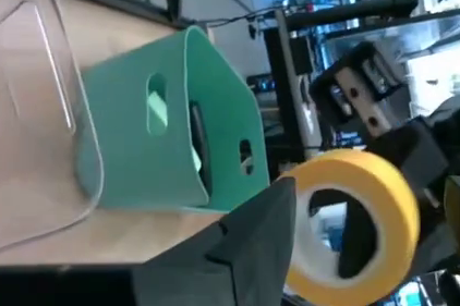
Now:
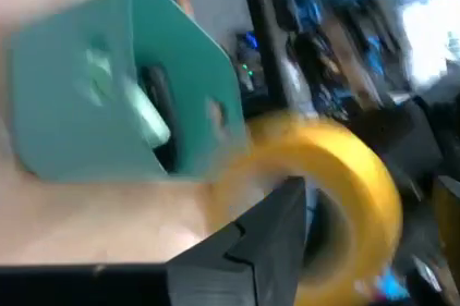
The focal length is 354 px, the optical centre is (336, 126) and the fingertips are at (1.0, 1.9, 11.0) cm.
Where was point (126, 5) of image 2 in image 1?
[182, 51]
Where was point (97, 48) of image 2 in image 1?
[157, 87]
